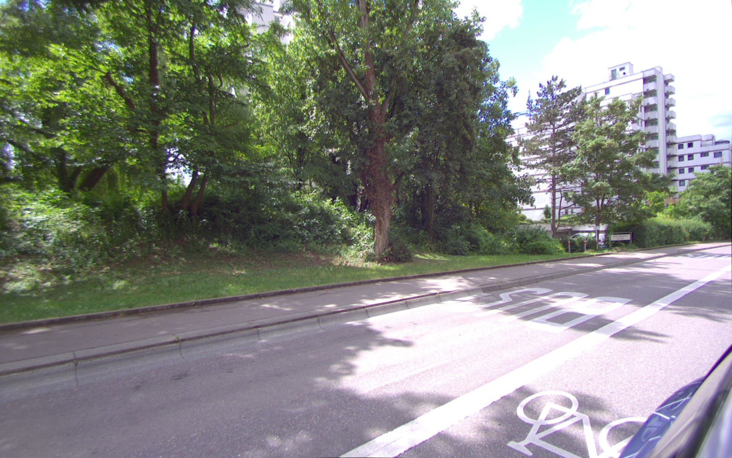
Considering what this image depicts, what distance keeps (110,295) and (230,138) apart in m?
7.00

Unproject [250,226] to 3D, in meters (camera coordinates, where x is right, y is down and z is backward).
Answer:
(-4.12, 0.07, -14.13)

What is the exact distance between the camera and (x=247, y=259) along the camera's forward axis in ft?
38.7

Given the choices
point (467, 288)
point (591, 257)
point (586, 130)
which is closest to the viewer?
point (467, 288)

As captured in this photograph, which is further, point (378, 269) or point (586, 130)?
point (586, 130)

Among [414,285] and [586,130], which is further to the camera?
[586,130]

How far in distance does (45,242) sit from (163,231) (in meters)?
2.91

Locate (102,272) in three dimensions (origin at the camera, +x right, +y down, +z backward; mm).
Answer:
(-6411, 1146, -9378)

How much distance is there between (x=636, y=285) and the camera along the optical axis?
379 inches

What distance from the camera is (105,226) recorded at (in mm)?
11590

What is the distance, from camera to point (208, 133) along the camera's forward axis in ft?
35.3

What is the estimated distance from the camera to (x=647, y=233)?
24.6 metres

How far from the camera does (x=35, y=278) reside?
8.53 m

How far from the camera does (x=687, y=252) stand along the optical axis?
2116cm

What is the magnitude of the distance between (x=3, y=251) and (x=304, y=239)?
27.0ft

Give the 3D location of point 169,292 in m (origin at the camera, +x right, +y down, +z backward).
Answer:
(-3.62, 1.24, -7.15)

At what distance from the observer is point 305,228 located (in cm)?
1515

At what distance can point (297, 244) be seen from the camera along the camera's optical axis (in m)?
13.6

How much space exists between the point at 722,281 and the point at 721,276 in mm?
1413

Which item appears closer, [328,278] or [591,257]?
[328,278]

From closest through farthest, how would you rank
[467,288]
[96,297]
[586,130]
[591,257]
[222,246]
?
[96,297], [467,288], [222,246], [591,257], [586,130]

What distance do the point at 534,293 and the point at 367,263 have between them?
5.08m

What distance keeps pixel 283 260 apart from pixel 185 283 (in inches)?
162
